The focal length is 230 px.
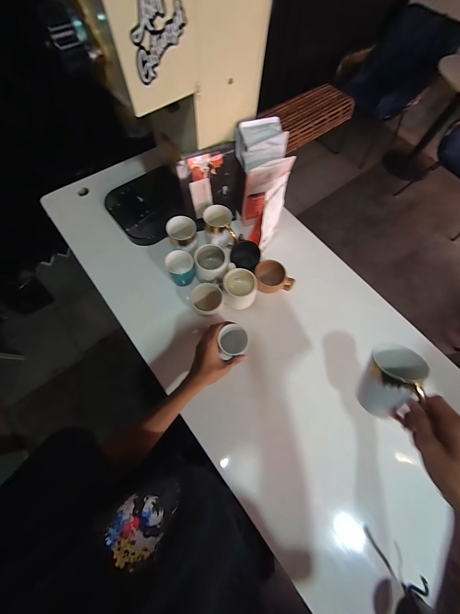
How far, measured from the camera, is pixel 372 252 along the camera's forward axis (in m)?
1.72

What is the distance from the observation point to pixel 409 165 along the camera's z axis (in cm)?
178.9

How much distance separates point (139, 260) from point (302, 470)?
2.073 ft

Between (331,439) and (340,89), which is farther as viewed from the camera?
(340,89)

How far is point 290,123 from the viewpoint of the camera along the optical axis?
5.271ft

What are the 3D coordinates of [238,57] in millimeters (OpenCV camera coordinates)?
(15, -451, 418)

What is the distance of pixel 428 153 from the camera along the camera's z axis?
169.2 cm

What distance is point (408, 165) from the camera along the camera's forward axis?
5.880 feet

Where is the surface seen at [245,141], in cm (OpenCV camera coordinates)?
(3.4, -36.9, 51.4)

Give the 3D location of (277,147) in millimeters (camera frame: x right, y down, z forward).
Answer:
(109, -365, 529)

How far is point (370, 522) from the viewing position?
17.49 inches

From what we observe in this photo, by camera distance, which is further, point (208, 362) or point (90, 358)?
point (90, 358)

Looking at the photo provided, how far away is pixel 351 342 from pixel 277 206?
1.226ft

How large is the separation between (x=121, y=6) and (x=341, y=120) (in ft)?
6.67

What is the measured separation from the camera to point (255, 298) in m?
0.58

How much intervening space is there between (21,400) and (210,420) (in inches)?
49.17

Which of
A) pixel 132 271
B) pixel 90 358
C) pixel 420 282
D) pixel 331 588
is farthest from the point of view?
pixel 420 282

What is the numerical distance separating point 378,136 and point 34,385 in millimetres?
2864

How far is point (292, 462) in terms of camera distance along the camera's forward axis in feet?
1.57

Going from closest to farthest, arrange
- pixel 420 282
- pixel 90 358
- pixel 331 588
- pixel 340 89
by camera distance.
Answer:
pixel 331 588 → pixel 90 358 → pixel 420 282 → pixel 340 89

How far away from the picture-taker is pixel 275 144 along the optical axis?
51.9cm

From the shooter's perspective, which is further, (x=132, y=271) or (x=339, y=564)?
(x=132, y=271)

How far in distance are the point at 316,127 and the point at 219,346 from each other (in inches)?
75.17
